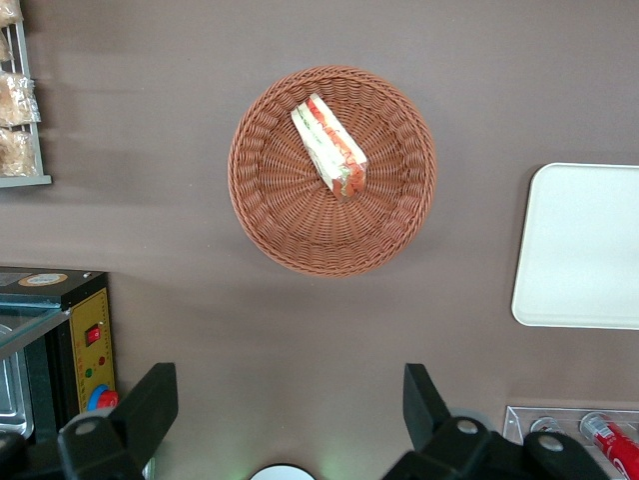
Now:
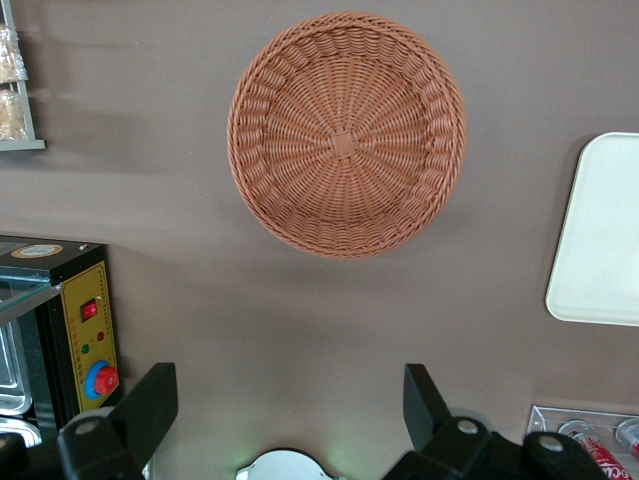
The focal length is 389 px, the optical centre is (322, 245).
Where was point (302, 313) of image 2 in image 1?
[295, 330]
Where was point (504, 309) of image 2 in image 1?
[477, 318]
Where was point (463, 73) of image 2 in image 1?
[431, 114]
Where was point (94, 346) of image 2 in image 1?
[96, 370]
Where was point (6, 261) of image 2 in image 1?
[15, 289]
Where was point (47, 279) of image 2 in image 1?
[58, 305]
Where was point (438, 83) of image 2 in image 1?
[411, 123]
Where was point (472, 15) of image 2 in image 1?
[436, 67]
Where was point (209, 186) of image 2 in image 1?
[207, 215]
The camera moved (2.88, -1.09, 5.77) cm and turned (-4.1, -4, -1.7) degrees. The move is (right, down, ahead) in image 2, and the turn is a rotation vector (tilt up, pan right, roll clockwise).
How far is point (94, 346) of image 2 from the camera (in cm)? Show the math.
Same point in image 1: (96, 370)
Lens distortion: small
Corrected for the turn = (96, 370) rotated by (4.1, 4, 1.7) degrees = (132, 330)
Parallax in x = 132 - 94 = 38 px
Pixels from centre = 132 - 322 = -190 px
Depth = (focal length * move right - pixels from centre * move ahead) / parallax = (389 * 2.88 - (-190) * 5.77) / 38 = (1120.32 - (-1096.3)) / 38 = 2216.62 / 38 = 58.3 cm
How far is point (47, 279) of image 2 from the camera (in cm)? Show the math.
Same point in image 1: (58, 305)
Lens distortion: small
Corrected for the turn = (58, 305) rotated by (4.1, 4, 1.7) degrees = (97, 268)
Parallax in x = 97 - 47 = 50 px
Pixels from centre = 97 - 322 = -225 px
Depth = (focal length * move right - pixels from centre * move ahead) / parallax = (389 * 2.88 - (-225) * 5.77) / 50 = (1120.32 - (-1298.25)) / 50 = 2418.57 / 50 = 48.4 cm
